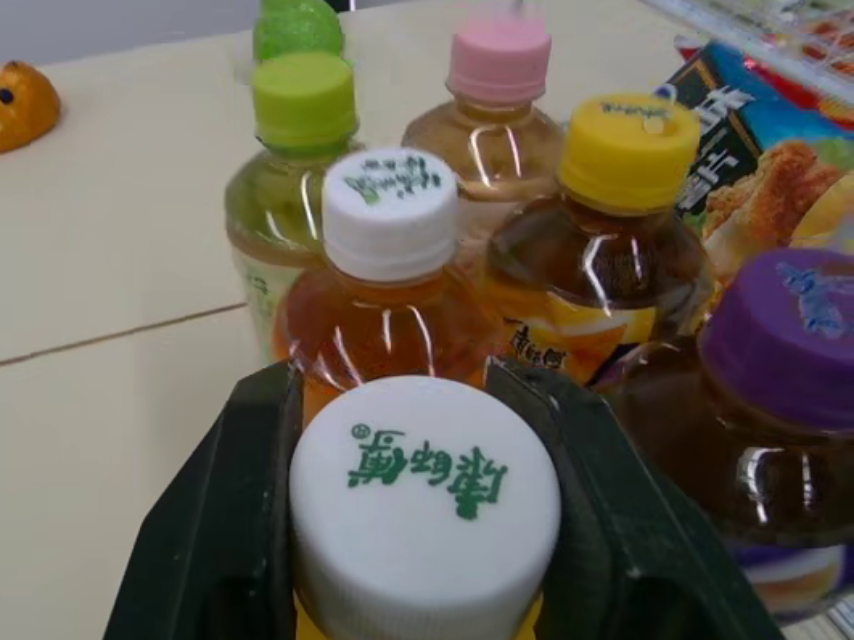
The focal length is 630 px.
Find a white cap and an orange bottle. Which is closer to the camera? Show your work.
White cap: pixel (427, 497), depth ≈ 6.9 cm
Orange bottle: pixel (388, 312), depth ≈ 14.1 cm
Comparison: 6.9 < 14.1
Answer: white cap
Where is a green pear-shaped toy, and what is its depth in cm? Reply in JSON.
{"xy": [298, 20], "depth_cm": 47.9}
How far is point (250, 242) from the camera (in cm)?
19.7
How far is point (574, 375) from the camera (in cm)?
16.9
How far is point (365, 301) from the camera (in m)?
0.14
